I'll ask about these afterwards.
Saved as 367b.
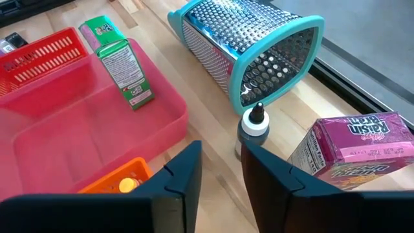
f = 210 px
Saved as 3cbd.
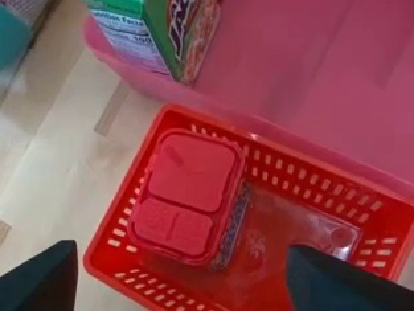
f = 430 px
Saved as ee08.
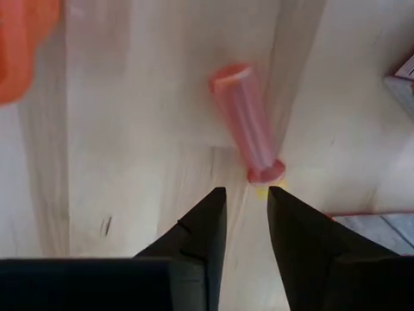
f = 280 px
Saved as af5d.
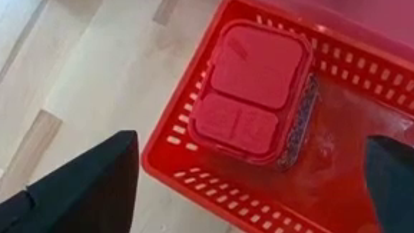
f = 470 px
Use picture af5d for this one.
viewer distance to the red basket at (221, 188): 27.8 centimeters
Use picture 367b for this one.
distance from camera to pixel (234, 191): 27.1 centimeters
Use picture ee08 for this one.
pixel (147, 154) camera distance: 13.6 centimeters
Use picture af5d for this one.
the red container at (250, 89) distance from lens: 22.0 centimeters
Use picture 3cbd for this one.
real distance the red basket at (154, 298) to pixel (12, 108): 20.7 centimeters
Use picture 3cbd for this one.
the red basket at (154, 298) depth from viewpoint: 23.7 centimeters
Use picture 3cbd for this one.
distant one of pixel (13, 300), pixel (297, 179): pixel (297, 179)
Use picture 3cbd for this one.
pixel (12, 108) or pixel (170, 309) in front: pixel (170, 309)
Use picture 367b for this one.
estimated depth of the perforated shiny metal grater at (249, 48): 23.7 centimeters
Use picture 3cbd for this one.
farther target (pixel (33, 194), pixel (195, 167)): pixel (33, 194)
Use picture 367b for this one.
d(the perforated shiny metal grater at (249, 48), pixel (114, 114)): 23.7 centimeters
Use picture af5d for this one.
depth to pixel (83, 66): 34.2 centimeters
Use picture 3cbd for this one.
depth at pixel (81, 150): 32.3 centimeters
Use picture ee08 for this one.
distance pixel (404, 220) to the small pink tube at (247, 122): 12.0 centimeters
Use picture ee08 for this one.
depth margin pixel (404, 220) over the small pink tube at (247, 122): 3.3 centimeters
